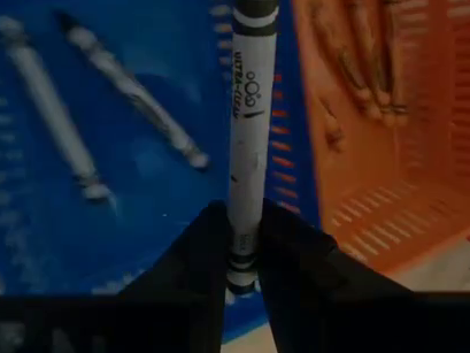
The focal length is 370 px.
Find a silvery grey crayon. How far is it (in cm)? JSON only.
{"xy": [22, 54], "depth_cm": 14.1}
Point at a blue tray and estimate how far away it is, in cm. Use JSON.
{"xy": [68, 245], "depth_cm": 17.0}
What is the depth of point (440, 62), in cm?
18.7
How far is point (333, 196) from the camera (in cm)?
21.7
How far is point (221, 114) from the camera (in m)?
0.183
